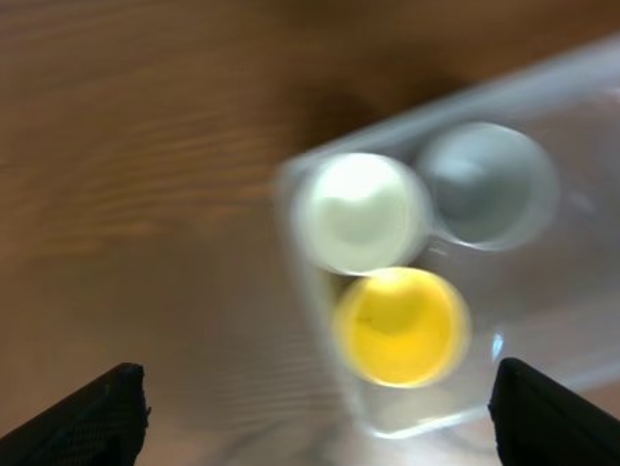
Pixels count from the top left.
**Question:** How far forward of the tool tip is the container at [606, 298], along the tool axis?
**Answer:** 22.7 centimeters

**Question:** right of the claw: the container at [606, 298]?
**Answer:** yes

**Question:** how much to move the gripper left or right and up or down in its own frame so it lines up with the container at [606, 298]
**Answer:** right by 24.1 centimeters, down by 13.9 centimeters

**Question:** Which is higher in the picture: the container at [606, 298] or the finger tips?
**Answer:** the container at [606, 298]

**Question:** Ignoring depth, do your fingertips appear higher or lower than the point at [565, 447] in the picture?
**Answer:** higher

